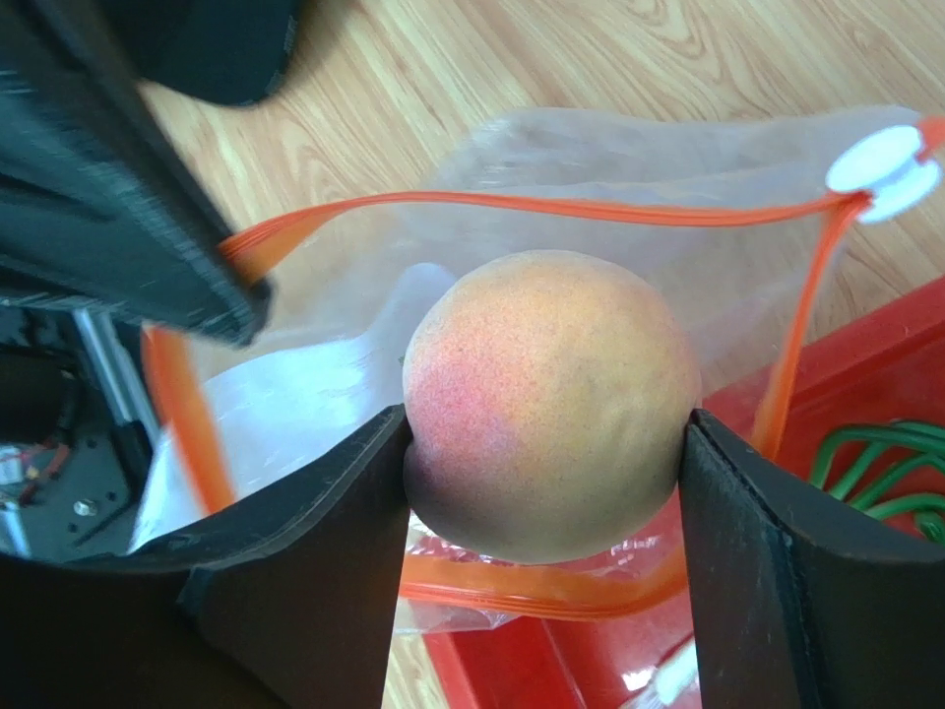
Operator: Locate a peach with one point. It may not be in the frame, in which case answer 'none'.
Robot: (x=547, y=392)
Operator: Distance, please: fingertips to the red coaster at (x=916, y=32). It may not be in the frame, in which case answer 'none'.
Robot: none
